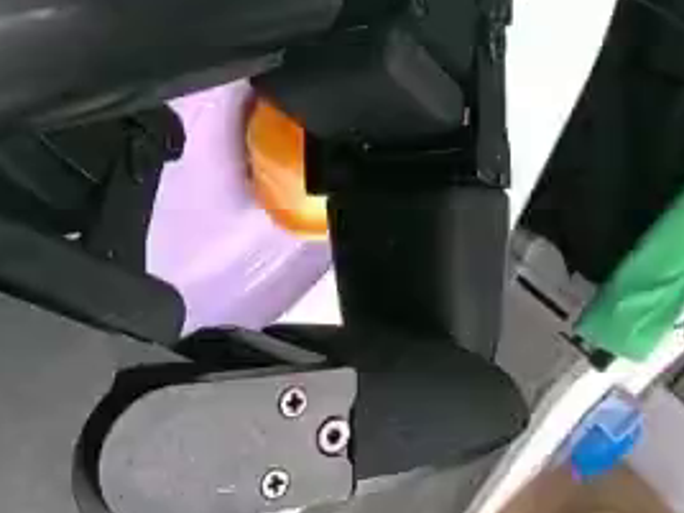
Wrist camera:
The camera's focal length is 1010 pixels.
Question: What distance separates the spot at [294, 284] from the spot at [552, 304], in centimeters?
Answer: Approximately 61.8 cm.

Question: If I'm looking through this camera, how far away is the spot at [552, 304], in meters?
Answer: About 1.027 m from the camera.

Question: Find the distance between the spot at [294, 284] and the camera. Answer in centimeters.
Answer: Its depth is about 45.7 cm.

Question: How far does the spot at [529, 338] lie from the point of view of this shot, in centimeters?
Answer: I'd say 107.5 cm.

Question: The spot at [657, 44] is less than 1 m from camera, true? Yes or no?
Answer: Yes.

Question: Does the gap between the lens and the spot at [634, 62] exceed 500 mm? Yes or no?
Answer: Yes.

